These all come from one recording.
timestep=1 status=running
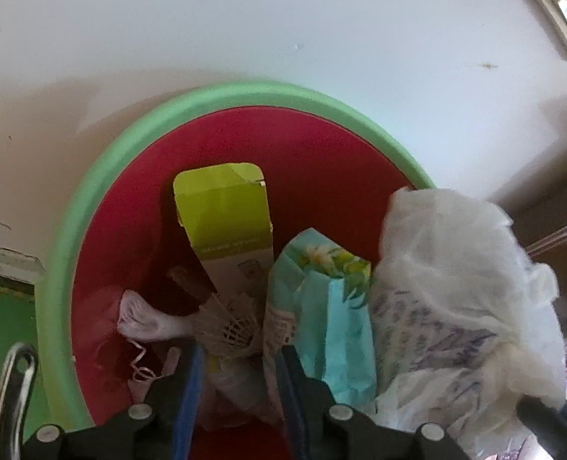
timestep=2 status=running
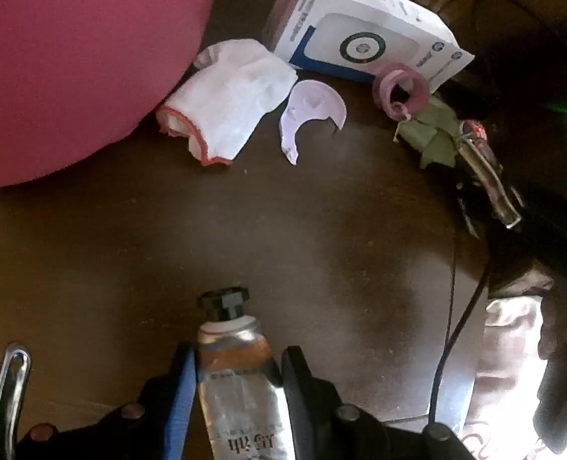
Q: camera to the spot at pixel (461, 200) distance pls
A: 226 mm
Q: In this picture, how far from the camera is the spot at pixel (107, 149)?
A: 156 mm
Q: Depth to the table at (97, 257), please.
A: 145 mm
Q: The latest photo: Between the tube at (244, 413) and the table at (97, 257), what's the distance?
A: 113 mm
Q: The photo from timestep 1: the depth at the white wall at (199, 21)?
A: 135 mm
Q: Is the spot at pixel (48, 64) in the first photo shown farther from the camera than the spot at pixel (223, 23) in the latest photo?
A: No
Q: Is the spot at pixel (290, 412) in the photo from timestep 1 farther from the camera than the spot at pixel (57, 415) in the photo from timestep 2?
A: No
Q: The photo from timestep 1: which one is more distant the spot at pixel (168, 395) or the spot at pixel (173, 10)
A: The spot at pixel (173, 10)
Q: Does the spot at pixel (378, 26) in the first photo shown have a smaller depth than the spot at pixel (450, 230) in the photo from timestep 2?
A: Yes
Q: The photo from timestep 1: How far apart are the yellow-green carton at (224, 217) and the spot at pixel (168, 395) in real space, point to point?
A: 105 mm
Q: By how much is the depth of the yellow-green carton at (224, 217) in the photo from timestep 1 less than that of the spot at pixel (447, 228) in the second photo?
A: 60 mm
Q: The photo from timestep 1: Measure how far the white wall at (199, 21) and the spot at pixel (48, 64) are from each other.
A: 109 mm
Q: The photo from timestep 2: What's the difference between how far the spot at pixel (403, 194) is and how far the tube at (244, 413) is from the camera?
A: 120 mm
